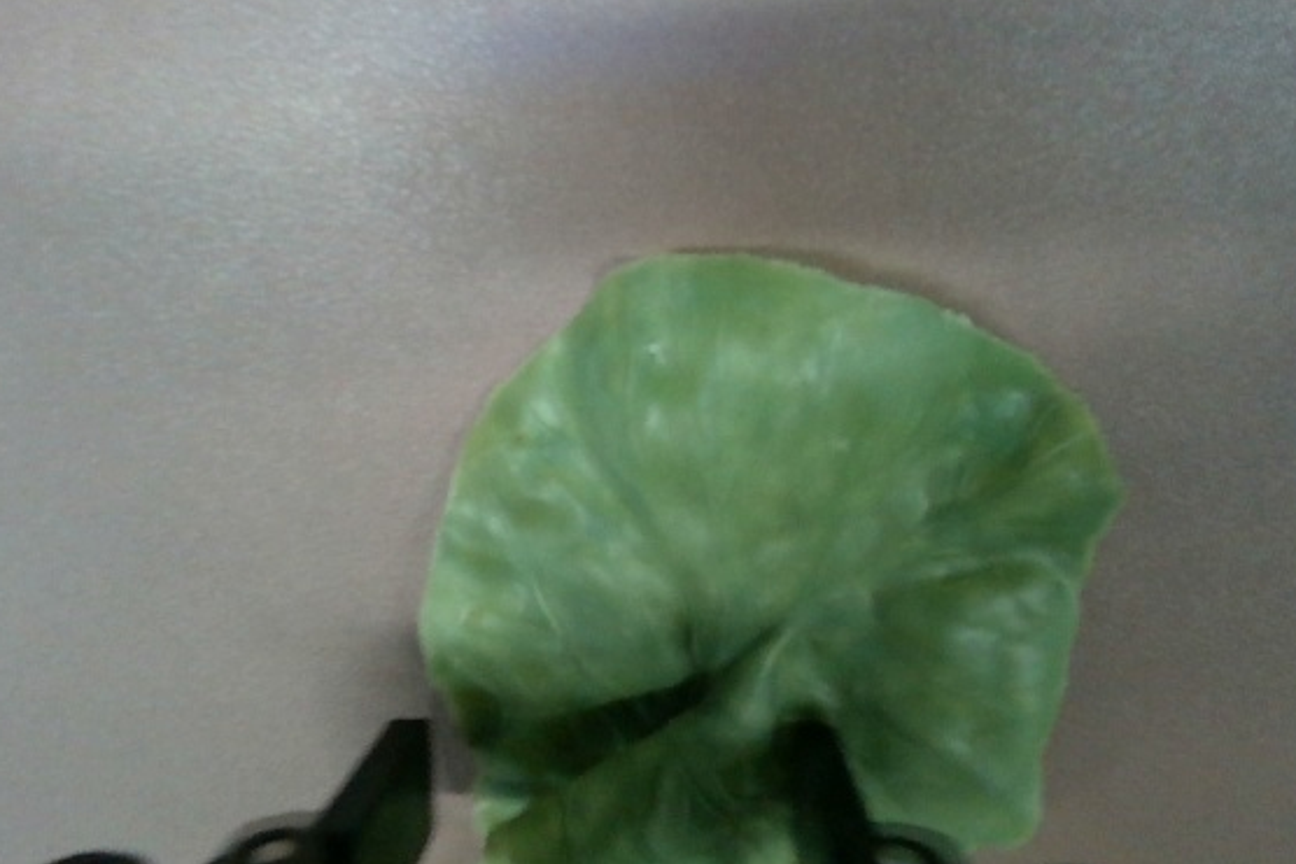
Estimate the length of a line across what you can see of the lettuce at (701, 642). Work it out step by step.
Actual size ≈ 10.1 cm
Opposite edges: (429, 575), (1051, 730)
Apparent size = √((1051 - 429)² + (730 - 575)²) = 641 px
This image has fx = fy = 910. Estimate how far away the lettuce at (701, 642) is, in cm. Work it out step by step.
Depth = focal length · actual size / apparent size = 910 · 10.1 / 641 = 14.3 cm
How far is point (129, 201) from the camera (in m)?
0.129
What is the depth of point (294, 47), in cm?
12.1
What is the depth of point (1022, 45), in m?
0.115
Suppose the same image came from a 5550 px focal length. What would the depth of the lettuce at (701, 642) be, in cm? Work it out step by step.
Depth = focal length · actual size / apparent size = 5550 · 10.1 / 641 = 87.4 cm
